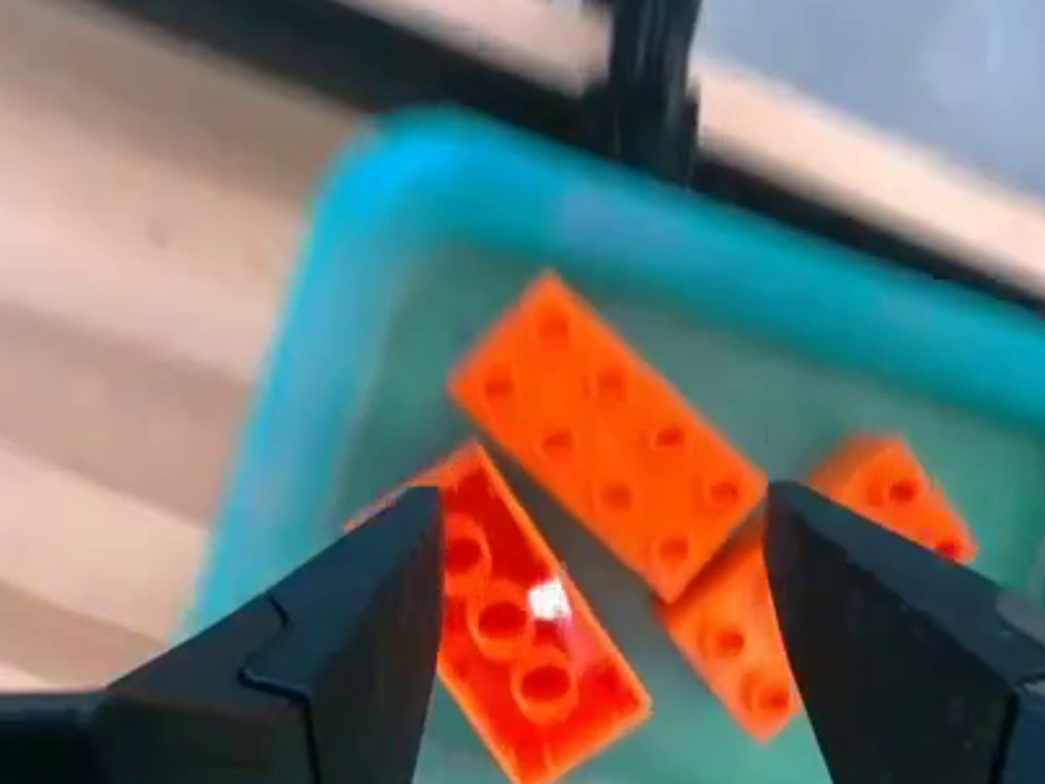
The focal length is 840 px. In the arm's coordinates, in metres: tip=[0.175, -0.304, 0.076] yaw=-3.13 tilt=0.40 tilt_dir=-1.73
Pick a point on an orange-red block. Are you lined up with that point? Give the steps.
Orange-red block: at (557, 389)
Going straight down, the gripper lands at: (568, 475)
Offset right in the picture ≈ -0.002 m
Offset up in the picture ≈ 0.017 m
Picture right, in the arm's axes = (cos(yaw), sin(yaw)) = (cos(-3.13), sin(-3.13)) = (-1.000, -0.012)
Picture up, in the arm's axes = (-sin(yaw), cos(yaw)) = (0.012, -1.000)
Move = offset right · picture right + offset up · picture up = -0.002 · (-1.000, -0.012) + 0.017 · (0.012, -1.000) = (0.002, -0.017) m
Goal = tip + move = (0.175, -0.304) + (0.002, -0.017) = (0.177, -0.321) m
Length of the move = √(0.002² + (-0.017)²) = 0.017 m
Lined up (within 0.02 m)? 0.017 < 0.02, so yes
